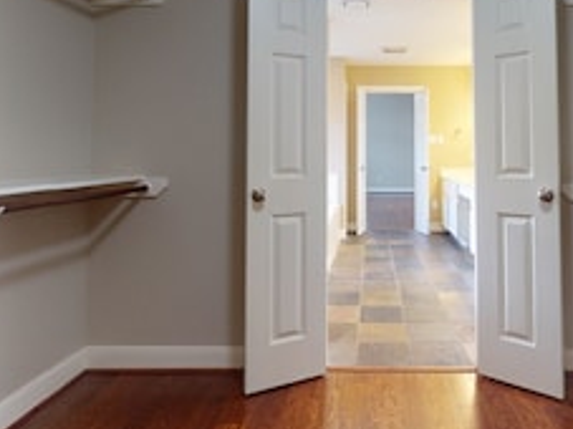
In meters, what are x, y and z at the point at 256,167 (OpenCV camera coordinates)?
(-0.11, -0.24, 2.69)

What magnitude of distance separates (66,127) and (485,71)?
2036 mm

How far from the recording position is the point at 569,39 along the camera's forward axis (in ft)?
8.59

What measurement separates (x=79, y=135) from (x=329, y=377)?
5.60ft

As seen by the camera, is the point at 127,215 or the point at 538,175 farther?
the point at 127,215

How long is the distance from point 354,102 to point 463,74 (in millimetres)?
1576

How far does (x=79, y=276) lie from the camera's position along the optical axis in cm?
306

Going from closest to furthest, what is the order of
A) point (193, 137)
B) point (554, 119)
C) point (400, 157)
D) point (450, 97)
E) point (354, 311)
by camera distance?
point (554, 119)
point (193, 137)
point (354, 311)
point (450, 97)
point (400, 157)

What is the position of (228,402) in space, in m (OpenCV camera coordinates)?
(-0.22, 0.80, 2.71)

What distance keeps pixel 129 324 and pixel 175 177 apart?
2.53ft

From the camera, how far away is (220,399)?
2.74 m

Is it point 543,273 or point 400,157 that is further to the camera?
point 400,157

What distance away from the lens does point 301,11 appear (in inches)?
106

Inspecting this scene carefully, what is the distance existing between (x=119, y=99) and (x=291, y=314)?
4.60 ft

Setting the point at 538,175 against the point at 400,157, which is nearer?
the point at 538,175

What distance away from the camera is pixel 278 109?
107 inches

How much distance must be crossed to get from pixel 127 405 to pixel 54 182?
103cm

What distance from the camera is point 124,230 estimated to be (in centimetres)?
308

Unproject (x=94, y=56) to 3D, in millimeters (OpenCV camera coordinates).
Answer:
(-950, -839, 2998)

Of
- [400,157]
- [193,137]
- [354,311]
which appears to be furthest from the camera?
[400,157]

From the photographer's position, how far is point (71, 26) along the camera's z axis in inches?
110

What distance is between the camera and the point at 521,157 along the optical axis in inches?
99.3

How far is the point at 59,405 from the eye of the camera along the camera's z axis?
2.77 metres
